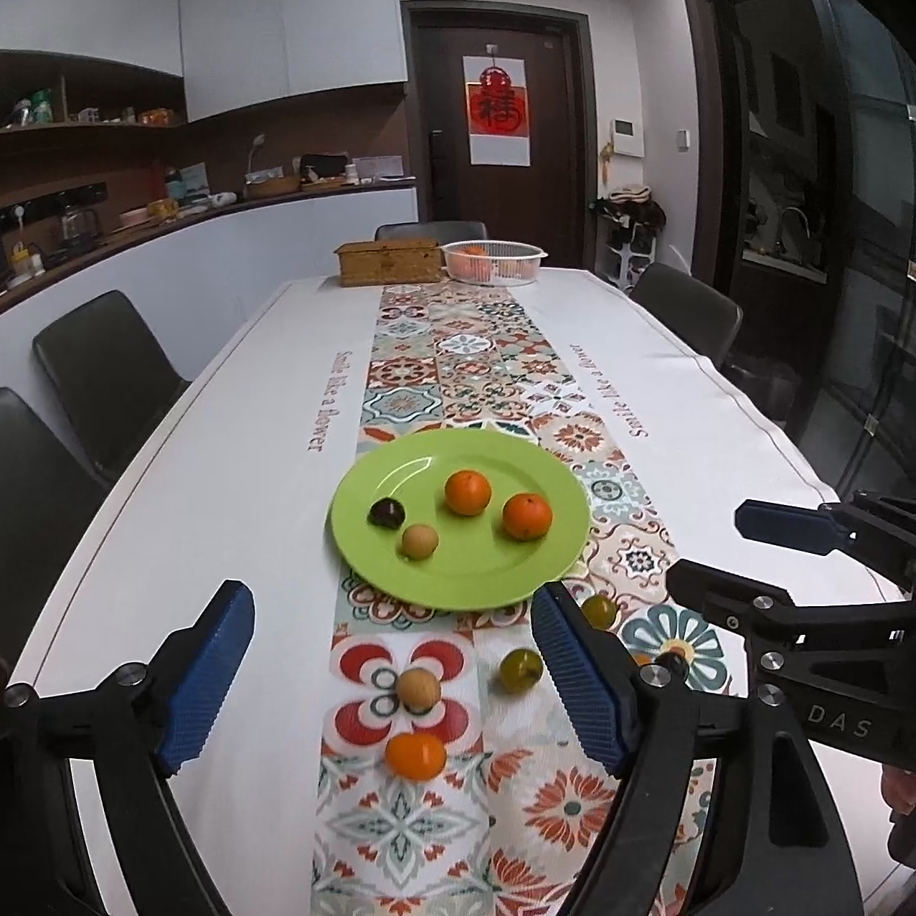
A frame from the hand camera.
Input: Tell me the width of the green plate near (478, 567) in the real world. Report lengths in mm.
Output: I'd say 215 mm.
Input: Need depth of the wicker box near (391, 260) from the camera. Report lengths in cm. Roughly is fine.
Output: Somewhere near 99 cm.
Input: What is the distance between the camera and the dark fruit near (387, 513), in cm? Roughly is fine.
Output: Approximately 36 cm.
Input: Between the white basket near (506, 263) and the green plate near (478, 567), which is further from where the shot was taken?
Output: The white basket, I'd say.
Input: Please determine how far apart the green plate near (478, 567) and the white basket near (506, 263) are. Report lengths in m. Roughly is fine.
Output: Around 0.82 m, point to point.
